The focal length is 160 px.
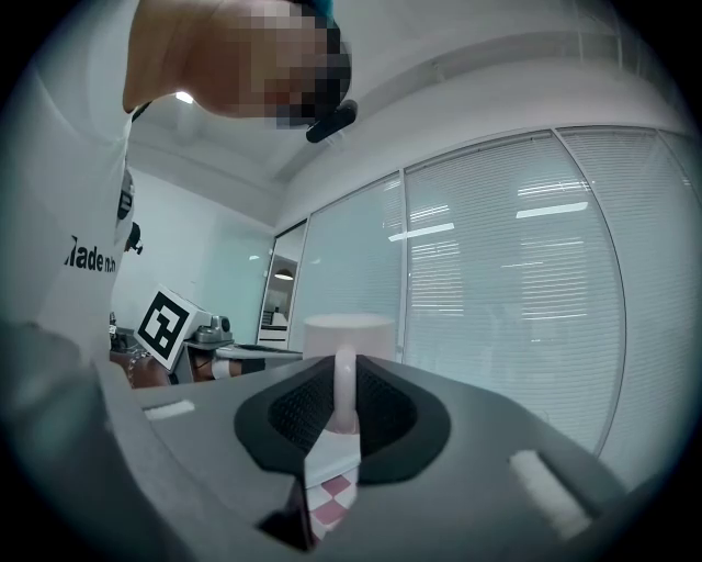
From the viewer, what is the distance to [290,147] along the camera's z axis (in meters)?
2.13

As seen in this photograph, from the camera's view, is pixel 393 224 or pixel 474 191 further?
pixel 393 224

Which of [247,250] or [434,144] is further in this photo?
[247,250]

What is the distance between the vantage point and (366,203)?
1.43 m

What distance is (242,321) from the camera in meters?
2.27

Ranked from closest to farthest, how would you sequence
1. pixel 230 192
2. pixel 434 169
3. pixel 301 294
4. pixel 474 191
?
pixel 474 191 → pixel 434 169 → pixel 301 294 → pixel 230 192

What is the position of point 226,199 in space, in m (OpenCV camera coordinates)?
(-2.054, -1.300, 2.163)

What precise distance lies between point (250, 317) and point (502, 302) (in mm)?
2961

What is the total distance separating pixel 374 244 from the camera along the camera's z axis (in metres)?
1.28

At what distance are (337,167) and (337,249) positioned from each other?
1207 millimetres

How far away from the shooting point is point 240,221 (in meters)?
2.32

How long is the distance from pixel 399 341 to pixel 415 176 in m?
1.23

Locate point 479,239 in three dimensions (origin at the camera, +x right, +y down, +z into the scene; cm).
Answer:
(71.5, -21.9, 78.3)

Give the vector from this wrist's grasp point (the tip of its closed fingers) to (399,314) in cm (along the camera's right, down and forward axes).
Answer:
(31.1, 17.6, 91.9)

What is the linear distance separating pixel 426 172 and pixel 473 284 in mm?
901

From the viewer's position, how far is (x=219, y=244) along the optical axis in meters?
2.08

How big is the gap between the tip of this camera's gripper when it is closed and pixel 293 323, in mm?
1832

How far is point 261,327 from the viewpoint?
95.35 inches

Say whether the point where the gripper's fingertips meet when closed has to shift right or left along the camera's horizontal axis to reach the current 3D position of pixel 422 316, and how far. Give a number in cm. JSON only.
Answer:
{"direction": "right", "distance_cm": 42.7}

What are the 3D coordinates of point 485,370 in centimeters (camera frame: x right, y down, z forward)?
(67.2, 46.4, 64.0)

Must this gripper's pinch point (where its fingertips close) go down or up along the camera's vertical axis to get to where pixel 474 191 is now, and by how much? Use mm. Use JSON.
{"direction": "up", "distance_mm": 599}

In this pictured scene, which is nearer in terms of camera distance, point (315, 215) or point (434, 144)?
point (434, 144)

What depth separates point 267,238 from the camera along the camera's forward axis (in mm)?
2635

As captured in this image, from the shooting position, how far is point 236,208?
2283 millimetres

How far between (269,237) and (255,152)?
5.315ft

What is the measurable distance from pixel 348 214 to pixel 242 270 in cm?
191.2

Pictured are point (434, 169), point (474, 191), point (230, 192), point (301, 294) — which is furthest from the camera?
point (230, 192)
